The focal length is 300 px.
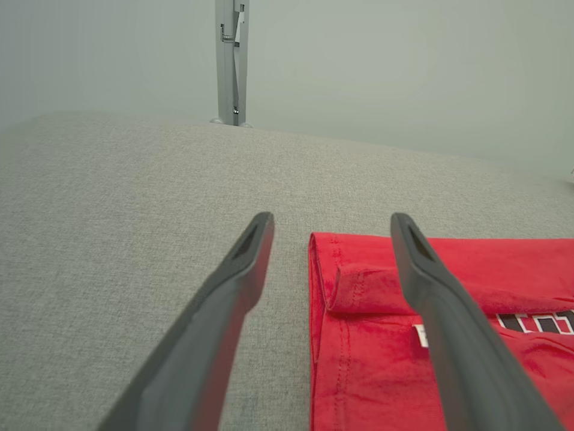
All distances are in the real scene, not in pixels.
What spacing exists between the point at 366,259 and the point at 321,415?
101mm

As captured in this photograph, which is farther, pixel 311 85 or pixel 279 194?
pixel 311 85

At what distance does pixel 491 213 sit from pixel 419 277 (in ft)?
0.961

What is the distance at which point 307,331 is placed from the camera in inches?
7.29

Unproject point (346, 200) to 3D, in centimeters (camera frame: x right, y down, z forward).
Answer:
(6.0, -1.6, 28.6)

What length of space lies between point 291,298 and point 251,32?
23.44 inches

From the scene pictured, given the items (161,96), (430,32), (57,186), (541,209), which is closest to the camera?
(57,186)

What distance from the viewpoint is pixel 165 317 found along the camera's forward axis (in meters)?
0.186

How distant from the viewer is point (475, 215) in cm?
28.7

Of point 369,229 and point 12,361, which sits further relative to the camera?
point 369,229

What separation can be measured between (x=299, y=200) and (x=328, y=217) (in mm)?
34

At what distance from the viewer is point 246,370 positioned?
16.9cm

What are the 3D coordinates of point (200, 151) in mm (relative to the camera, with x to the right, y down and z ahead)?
(-98, -73, 340)

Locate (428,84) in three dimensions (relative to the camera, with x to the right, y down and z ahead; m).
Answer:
(0.323, -0.300, 0.622)

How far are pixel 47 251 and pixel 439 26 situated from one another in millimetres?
721

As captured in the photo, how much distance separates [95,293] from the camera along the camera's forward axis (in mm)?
195

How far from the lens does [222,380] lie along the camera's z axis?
0.221 ft

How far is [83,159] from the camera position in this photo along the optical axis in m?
0.308

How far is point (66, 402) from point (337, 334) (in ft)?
0.466

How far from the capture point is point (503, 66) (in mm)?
579

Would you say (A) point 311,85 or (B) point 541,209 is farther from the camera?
(A) point 311,85

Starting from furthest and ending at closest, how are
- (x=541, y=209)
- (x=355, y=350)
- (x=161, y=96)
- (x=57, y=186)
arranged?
1. (x=161, y=96)
2. (x=541, y=209)
3. (x=57, y=186)
4. (x=355, y=350)

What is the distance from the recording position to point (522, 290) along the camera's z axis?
206 millimetres
